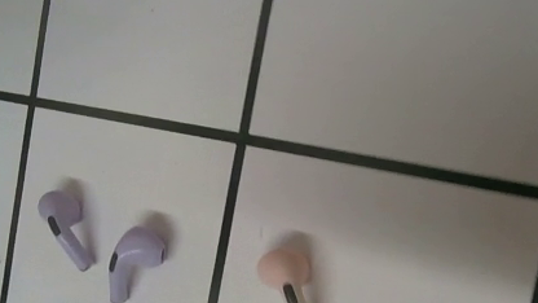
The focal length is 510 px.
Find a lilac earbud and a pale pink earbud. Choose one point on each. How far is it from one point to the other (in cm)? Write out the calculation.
Lilac earbud: at (140, 247), depth ≈ 17.9 cm
Pale pink earbud: at (283, 269), depth ≈ 16.0 cm
Gap across the image ≈ 5.1 cm
Depth gap = 17.9 - 16.0 = 1.9 cm
Total distance = sqrt(gap across the image^2 + depth gap^2) = sqrt(5.1^2 + 1.9^2) = 5.4 cm
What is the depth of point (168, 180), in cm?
18.5
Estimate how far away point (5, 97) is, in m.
0.216
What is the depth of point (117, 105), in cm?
19.4
